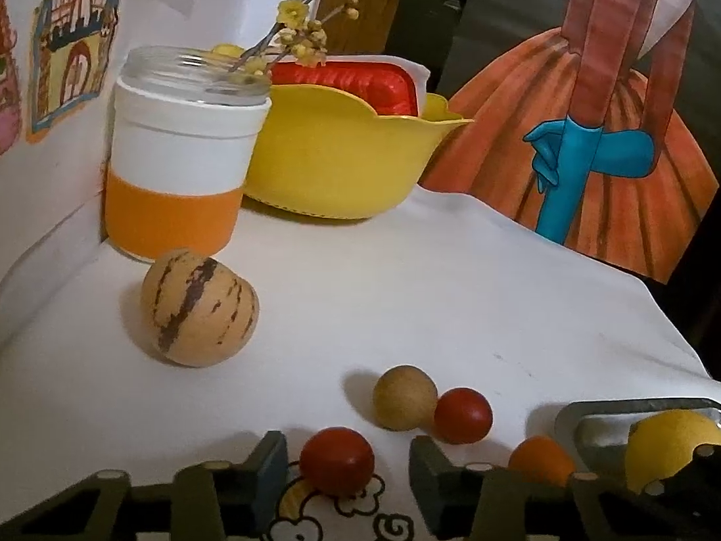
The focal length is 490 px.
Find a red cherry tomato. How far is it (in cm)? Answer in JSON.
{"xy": [337, 461], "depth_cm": 15.6}
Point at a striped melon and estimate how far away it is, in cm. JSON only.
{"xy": [202, 313], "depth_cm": 17.1}
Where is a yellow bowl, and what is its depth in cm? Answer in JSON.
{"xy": [330, 158], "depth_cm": 29.1}
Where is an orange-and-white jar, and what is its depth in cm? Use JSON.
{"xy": [187, 123], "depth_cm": 20.3}
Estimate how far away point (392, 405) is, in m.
0.191
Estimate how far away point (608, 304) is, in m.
0.400
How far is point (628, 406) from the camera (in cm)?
23.9
